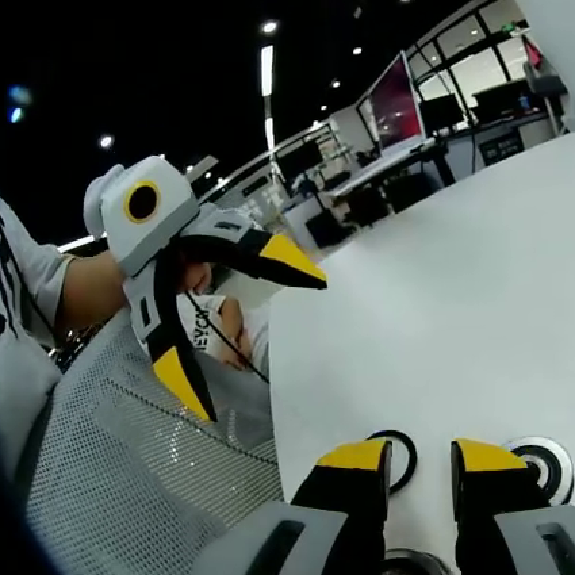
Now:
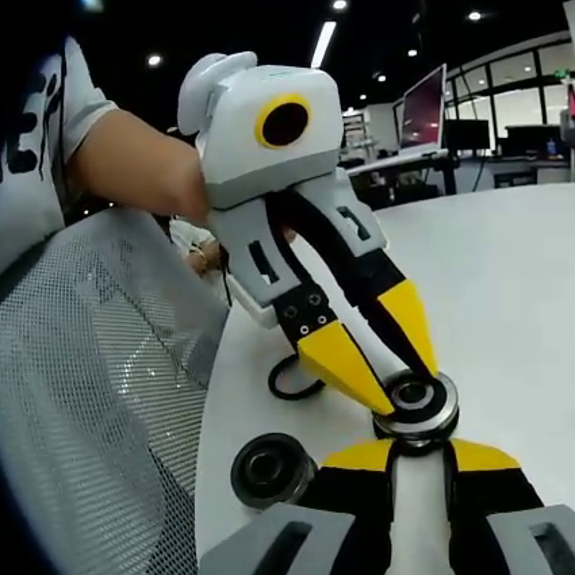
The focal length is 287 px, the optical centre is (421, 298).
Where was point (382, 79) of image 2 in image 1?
[336, 84]
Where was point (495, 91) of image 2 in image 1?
[450, 62]
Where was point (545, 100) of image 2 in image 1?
[503, 57]
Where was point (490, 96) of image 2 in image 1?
[447, 69]
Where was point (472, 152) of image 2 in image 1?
[449, 129]
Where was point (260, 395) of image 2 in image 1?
hidden
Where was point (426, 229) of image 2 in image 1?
[445, 232]
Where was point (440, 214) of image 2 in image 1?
[451, 210]
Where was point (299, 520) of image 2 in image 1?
on the gripper
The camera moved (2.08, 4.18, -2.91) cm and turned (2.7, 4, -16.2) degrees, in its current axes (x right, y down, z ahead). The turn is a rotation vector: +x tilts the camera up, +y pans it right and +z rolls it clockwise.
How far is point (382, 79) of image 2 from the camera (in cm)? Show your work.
Same point in image 1: (336, 84)
Lens distortion: too large to triangulate
Depth by eye: about 356.7 cm
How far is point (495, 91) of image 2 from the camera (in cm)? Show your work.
Same point in image 1: (450, 62)
Lens distortion: too large to triangulate
Depth by eye: about 306.3 cm
